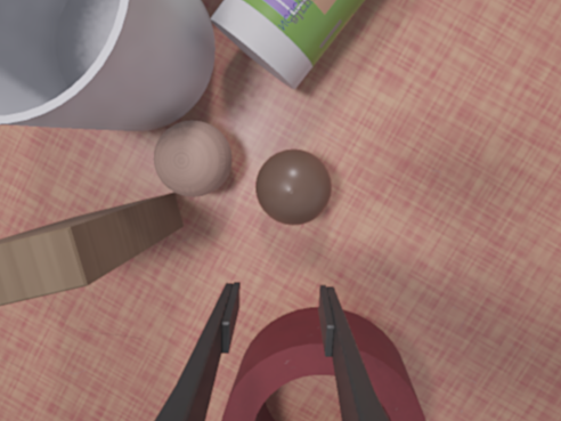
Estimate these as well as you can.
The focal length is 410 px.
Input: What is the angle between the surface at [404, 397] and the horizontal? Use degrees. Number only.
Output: 0
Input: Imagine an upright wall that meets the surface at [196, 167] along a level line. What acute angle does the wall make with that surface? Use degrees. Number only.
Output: 67
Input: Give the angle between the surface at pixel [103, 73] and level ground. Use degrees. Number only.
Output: 89
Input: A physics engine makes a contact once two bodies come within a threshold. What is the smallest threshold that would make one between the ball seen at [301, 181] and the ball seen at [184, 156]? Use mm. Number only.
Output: 16
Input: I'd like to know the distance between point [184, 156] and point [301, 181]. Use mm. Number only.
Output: 61
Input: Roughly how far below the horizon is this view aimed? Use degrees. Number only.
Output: 79
